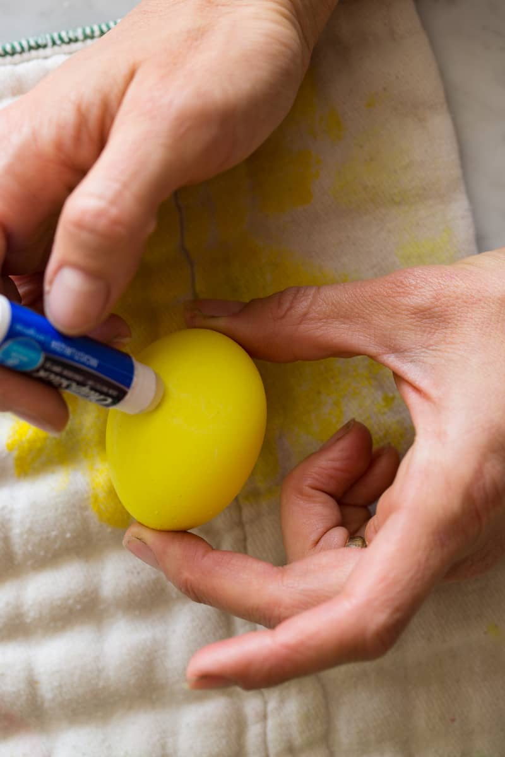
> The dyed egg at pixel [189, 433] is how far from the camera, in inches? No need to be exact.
Approximately 11 in
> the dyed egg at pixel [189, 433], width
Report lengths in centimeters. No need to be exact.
Approximately 4 cm
